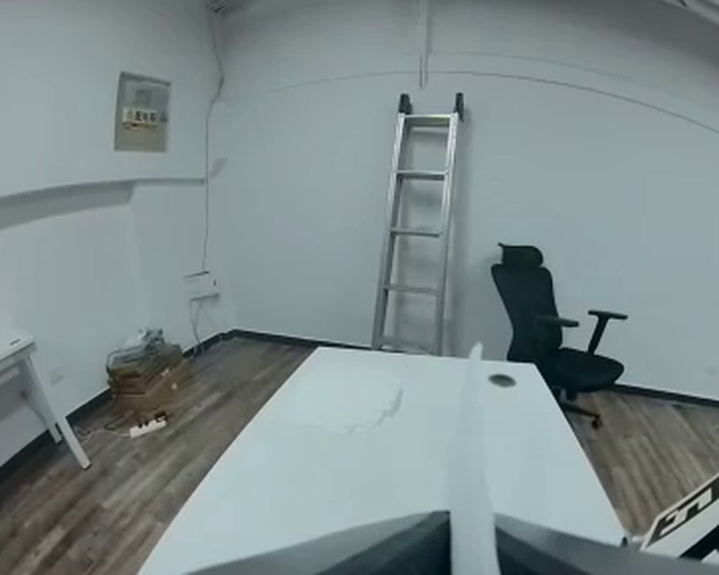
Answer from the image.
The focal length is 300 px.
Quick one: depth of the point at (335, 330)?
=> about 7.4 feet
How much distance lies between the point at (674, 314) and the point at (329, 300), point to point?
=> about 7.9 feet
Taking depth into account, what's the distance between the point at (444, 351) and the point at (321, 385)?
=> about 5.1 feet
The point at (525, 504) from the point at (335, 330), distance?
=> about 6.7 feet
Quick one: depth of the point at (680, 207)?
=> about 3.9 feet
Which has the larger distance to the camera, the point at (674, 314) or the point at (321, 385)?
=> the point at (674, 314)
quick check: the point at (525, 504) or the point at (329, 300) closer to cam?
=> the point at (525, 504)
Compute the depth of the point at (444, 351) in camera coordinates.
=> about 6.5 feet
